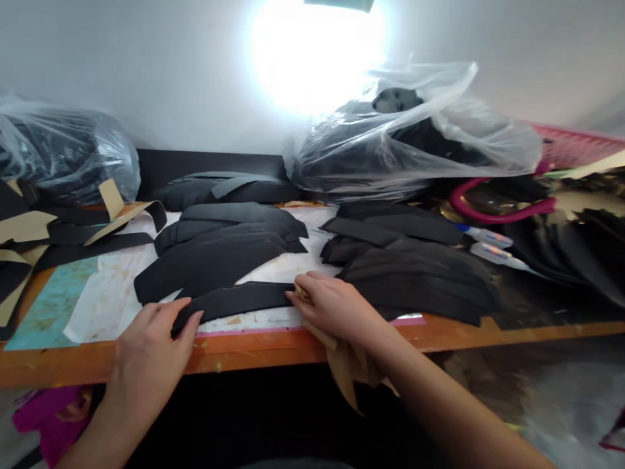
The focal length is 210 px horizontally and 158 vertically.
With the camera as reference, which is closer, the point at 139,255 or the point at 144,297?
the point at 144,297

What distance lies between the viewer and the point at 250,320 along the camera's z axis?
0.266 metres

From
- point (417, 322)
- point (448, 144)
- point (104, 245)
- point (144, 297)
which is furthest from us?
point (448, 144)

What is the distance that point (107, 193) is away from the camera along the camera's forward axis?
267mm

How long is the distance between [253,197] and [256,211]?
0.057 metres

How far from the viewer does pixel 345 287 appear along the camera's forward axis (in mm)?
274

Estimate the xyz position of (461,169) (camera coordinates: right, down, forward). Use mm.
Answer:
(195, -119, 341)

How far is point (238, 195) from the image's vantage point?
14.89 inches

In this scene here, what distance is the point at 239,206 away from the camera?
0.351 metres

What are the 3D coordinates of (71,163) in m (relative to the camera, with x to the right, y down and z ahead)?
(-0.379, -0.151, 0.240)

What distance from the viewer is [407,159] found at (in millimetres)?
317

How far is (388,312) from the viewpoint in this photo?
13.33 inches

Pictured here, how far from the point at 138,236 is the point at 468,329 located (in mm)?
544

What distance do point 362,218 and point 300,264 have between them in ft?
0.516

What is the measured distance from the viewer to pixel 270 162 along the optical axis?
538mm

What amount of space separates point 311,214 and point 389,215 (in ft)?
0.459

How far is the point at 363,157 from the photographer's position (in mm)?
309

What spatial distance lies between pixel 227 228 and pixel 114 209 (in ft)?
0.698

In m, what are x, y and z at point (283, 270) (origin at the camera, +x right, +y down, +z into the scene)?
(-0.049, 0.077, 0.334)

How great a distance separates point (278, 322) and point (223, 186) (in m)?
0.318

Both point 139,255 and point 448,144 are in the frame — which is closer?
point 139,255

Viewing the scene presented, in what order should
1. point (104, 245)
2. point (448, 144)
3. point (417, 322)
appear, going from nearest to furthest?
1. point (104, 245)
2. point (417, 322)
3. point (448, 144)
